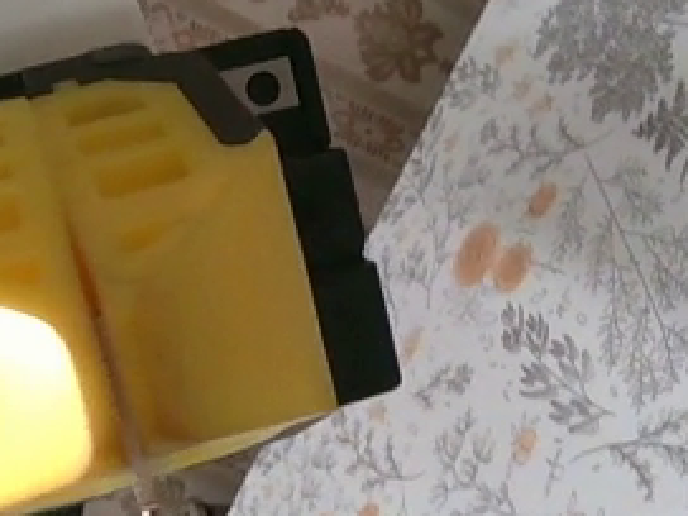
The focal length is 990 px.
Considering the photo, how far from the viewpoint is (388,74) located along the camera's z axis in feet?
2.506

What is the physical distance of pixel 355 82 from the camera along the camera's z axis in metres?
0.758

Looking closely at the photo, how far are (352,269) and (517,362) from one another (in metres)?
0.343

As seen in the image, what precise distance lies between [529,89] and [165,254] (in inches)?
20.77

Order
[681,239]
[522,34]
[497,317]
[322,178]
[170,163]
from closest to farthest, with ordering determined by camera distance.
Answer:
1. [170,163]
2. [322,178]
3. [681,239]
4. [497,317]
5. [522,34]

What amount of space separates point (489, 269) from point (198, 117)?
0.448 meters

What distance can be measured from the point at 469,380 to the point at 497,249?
76 millimetres

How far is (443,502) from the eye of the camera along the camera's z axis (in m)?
0.507

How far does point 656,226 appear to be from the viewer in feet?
1.477

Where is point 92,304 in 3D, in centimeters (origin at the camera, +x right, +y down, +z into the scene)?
(-2.2, 0.4, 8.6)

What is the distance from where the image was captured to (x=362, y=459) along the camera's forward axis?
1.954ft

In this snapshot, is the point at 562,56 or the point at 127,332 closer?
the point at 127,332

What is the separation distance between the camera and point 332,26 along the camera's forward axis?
741 mm

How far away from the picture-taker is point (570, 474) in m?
0.434

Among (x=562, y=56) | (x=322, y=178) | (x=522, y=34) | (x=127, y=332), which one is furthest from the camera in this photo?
(x=522, y=34)

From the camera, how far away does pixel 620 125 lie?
503 mm

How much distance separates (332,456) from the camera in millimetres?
629

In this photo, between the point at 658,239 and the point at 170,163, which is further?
the point at 658,239

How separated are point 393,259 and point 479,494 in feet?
0.701

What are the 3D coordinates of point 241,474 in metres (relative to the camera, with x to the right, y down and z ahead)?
(-0.084, 0.177, 0.802)

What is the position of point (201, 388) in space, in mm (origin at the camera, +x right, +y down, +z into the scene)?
(-13, 12, 91)

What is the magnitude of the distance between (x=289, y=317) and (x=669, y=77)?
0.422 metres

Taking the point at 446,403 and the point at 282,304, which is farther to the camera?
the point at 446,403
